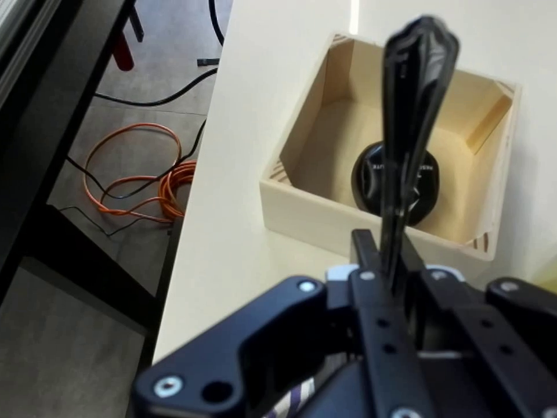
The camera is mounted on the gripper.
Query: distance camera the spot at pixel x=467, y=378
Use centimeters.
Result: ~8.7 centimeters
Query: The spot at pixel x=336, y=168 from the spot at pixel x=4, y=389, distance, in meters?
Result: ~1.129 meters
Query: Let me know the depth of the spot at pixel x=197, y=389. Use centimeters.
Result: ~8.5 centimeters
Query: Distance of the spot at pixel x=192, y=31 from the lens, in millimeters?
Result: ~1576 millimeters
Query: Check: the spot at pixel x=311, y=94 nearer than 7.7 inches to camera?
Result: no
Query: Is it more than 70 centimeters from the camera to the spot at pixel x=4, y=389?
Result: yes
